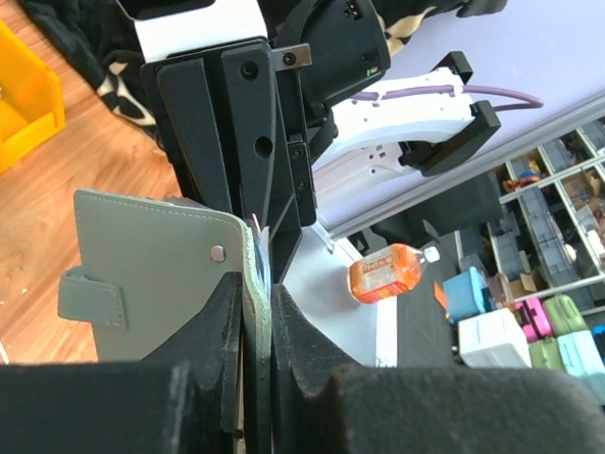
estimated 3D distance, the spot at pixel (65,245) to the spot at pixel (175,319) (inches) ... 15.7
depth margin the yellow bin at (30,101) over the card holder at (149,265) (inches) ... 13.1
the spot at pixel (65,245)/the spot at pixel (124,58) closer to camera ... spot at pixel (65,245)
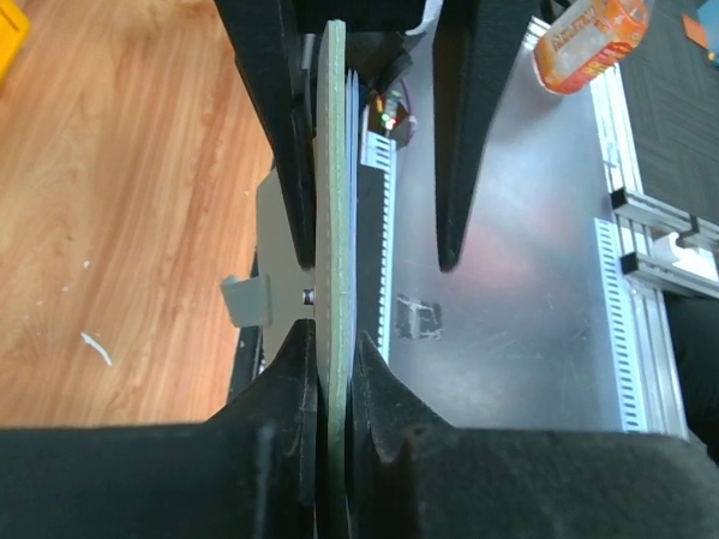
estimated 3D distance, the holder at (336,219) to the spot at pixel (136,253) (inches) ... 15.0
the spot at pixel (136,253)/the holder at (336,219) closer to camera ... holder at (336,219)
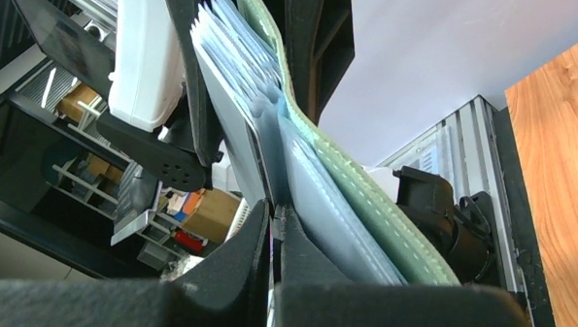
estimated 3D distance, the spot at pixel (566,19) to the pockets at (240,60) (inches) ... 24.5
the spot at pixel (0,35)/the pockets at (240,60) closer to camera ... pockets at (240,60)
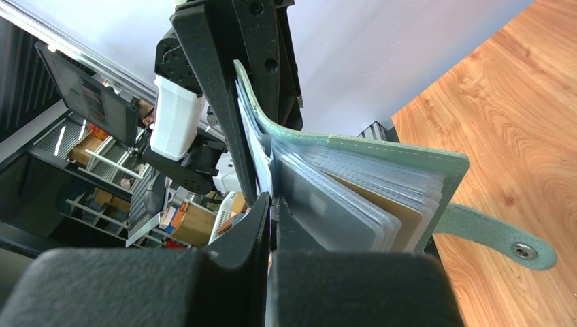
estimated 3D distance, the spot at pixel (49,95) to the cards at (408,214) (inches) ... 203.5
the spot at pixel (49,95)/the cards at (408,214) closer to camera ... cards at (408,214)
